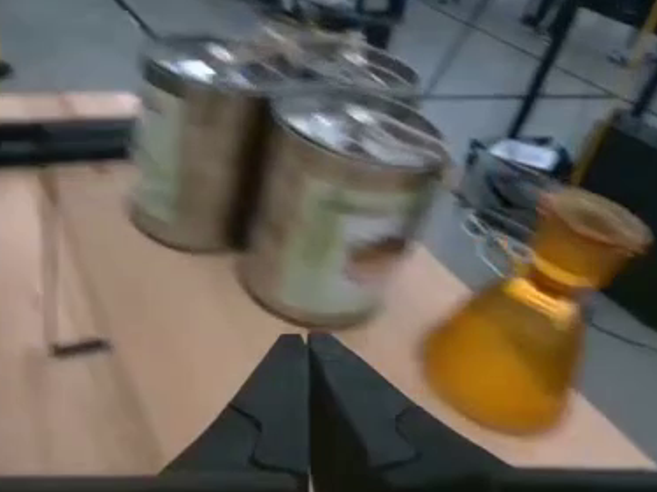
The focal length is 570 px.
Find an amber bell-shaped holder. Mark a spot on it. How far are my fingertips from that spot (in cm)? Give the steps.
Where the fingertips would meet: pixel (306, 356), depth ~ 10.9 cm
Amber bell-shaped holder: pixel (503, 350), depth ~ 24.0 cm
Forward = object depth - fingertip depth = 24.0 - 10.9 = 13.1 cm
Right of the fingertips ~ 9.6 cm
Down from the fingertips ~ 2.0 cm
Straight-line distance = sqrt(forward**2 + right**2 + down**2) = sqrt(13.1**2 + 9.6**2 + 2.0**2) = 16.4 cm
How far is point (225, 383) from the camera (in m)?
0.233
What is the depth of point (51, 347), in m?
0.417
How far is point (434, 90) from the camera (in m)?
3.645
